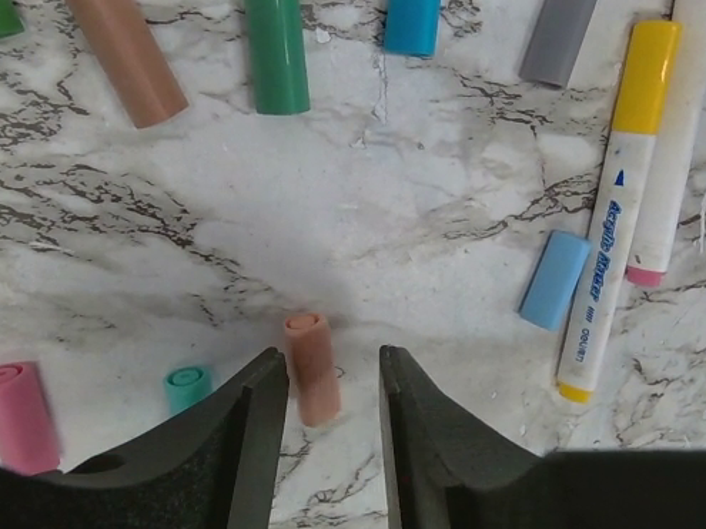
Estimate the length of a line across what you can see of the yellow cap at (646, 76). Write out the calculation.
True size ≈ 1.2 cm
Endpoints: (624, 71), (667, 81)
Size in pixels = √((667 − 624)² + (81 − 71)²) = 44 px
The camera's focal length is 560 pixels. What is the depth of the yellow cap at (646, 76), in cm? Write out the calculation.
Depth = focal length × true size / size in pixels = 560 × 1.2 / 44 = 15.3 cm
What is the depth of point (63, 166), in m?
0.125
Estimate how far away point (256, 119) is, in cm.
13.5
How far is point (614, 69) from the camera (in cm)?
16.2
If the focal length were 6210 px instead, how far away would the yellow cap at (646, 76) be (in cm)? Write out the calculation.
Depth = focal length × true size / size in pixels = 6210 × 1.2 / 44 = 169.4 cm
